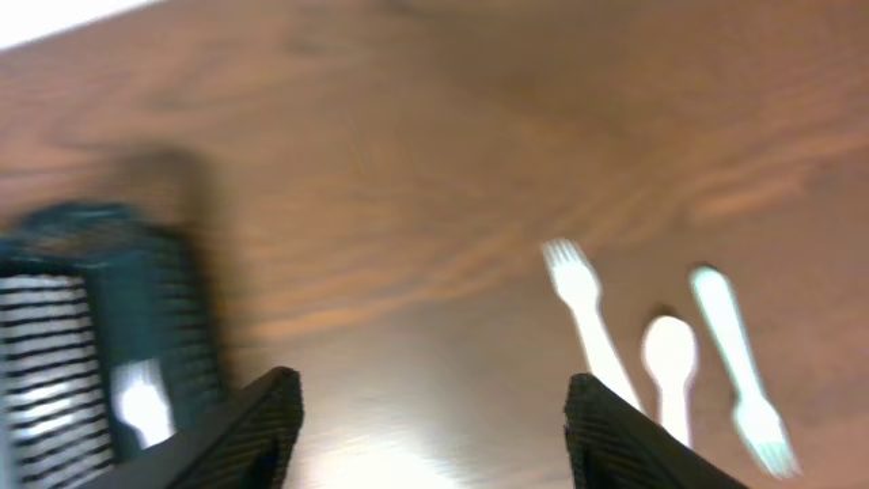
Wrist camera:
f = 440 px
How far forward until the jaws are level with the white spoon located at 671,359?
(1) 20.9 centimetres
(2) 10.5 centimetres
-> (1)
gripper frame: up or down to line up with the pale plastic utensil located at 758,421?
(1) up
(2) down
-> (2)
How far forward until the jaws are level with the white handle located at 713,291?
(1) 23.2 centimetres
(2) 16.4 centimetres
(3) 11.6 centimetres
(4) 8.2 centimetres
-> (1)
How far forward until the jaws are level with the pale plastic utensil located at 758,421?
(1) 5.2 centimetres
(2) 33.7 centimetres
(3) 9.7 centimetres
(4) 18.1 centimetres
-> (4)
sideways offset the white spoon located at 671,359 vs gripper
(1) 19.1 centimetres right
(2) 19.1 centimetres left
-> (1)
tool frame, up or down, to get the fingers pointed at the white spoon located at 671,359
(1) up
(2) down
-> (2)
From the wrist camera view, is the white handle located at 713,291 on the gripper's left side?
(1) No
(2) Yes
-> (1)
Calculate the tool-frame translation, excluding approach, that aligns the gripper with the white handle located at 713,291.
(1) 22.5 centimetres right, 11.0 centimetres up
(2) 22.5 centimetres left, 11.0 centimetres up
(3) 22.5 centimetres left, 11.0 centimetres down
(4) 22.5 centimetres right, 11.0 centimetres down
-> (4)
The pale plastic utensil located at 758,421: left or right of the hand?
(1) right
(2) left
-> (1)
